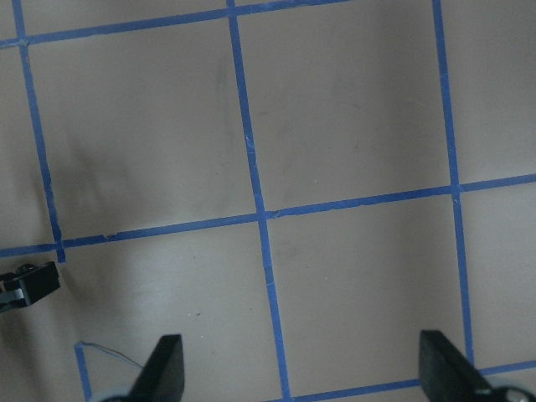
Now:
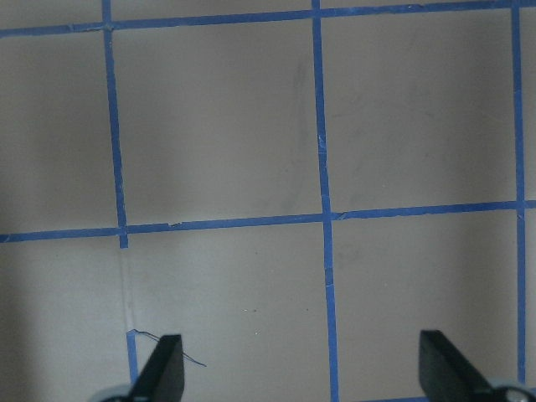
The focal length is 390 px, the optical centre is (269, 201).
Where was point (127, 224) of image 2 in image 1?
[63, 238]
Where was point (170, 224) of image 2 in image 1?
[106, 236]
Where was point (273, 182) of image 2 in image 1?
[204, 185]
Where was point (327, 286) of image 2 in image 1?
[268, 284]
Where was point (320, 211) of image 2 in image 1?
[254, 211]
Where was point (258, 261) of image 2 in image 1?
[197, 265]
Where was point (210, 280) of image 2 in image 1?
[151, 287]
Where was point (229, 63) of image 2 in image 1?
[148, 69]
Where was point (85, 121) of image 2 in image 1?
[10, 140]
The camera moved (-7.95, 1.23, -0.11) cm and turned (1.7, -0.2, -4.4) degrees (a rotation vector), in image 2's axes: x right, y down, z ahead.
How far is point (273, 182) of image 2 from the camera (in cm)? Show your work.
Match in image 1: (204, 185)
Lens distortion: small
Without the rotation = (204, 185) rotated by (-1.7, 0.2, 4.4) degrees = (206, 192)
Shift in x = 206 - 273 = -67 px
Pixels from centre = 206 - 269 = -63 px
Depth = (focal length * move right - pixels from centre * move ahead) / shift = (390 * (-7.95) - (-63) * (-0.11)) / (-67) = (-3100.5 - 6.93) / (-67) = -3107.43 / (-67) = 46.4 cm
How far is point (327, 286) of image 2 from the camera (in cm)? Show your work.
Match in image 1: (268, 284)
Lens distortion: small
Without the rotation = (268, 284) rotated by (-1.7, 0.2, 4.4) degrees = (263, 296)
Shift in x = 263 - 327 = -64 px
Pixels from centre = 263 - 269 = -6 px
Depth = (focal length * move right - pixels from centre * move ahead) / shift = (390 * (-7.95) - (-6) * (-0.11)) / (-64) = (-3100.5 - 0.66) / (-64) = -3101.16 / (-64) = 48.5 cm
